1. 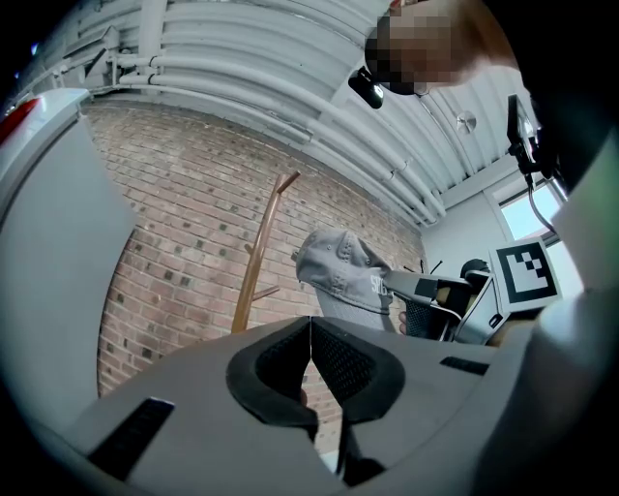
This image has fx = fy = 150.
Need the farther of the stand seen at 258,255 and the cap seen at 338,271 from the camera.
The stand.
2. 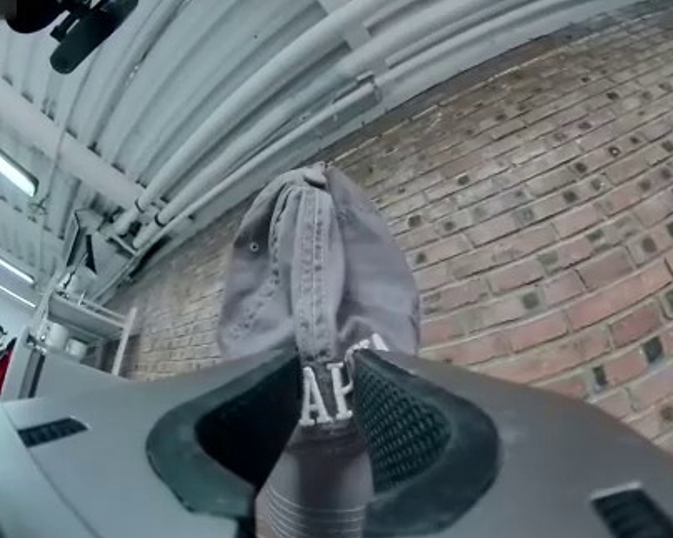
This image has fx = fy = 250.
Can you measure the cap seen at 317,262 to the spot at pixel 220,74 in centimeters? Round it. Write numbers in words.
One hundred fifty centimetres.
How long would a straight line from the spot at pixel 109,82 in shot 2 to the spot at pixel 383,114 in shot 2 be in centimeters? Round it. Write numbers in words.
One hundred sixty-six centimetres.
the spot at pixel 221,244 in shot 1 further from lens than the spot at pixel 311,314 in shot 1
No.
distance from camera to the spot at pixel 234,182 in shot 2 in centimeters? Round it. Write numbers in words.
One hundred twenty centimetres.
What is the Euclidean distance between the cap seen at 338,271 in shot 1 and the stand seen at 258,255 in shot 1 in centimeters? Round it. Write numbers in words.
Twenty-four centimetres.
